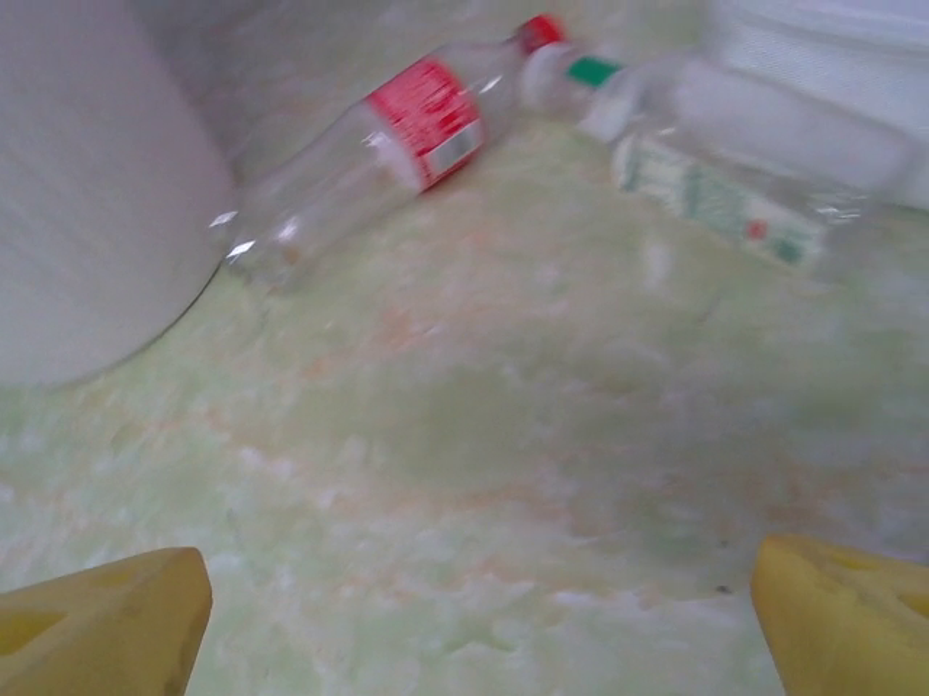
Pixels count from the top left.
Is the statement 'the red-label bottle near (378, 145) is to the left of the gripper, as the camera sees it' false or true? true
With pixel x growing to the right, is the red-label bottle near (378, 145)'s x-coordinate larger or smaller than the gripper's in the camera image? smaller
